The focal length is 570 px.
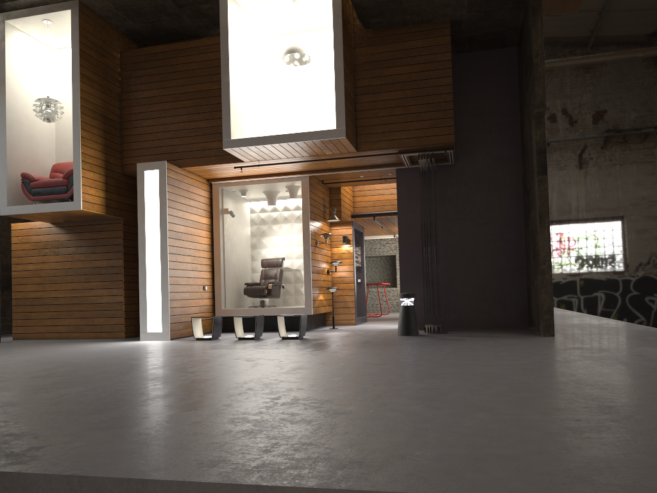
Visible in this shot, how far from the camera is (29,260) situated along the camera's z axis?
1096 centimetres

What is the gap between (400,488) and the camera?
2.05m

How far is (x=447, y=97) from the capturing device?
9155mm

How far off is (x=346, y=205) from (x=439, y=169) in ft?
10.2

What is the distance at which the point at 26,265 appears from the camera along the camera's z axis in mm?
10969

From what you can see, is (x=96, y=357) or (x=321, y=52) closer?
(x=96, y=357)

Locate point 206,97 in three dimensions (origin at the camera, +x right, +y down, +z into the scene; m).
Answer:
(-2.17, -3.16, 10.16)

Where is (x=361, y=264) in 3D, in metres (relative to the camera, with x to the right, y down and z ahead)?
(0.80, -0.26, 13.76)

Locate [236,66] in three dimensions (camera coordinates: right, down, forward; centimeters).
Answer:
(-152, -343, 935)

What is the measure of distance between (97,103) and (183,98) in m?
1.46

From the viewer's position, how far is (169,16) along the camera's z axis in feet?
33.3

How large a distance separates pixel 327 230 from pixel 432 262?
3.55 m

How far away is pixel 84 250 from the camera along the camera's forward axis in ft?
35.0

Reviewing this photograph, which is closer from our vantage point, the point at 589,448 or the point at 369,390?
the point at 589,448

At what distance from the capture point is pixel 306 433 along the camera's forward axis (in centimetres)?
290

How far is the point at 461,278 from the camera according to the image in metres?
10.4

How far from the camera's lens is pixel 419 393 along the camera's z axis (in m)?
3.93

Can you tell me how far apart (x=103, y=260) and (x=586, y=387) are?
8971mm

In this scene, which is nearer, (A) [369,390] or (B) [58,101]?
(A) [369,390]

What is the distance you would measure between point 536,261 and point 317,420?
6469 mm

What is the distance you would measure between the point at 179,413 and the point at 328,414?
0.94 metres

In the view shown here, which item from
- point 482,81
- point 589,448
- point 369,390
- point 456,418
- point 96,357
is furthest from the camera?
point 482,81

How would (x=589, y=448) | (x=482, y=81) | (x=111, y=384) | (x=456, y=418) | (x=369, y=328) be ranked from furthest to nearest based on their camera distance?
(x=369, y=328)
(x=482, y=81)
(x=111, y=384)
(x=456, y=418)
(x=589, y=448)
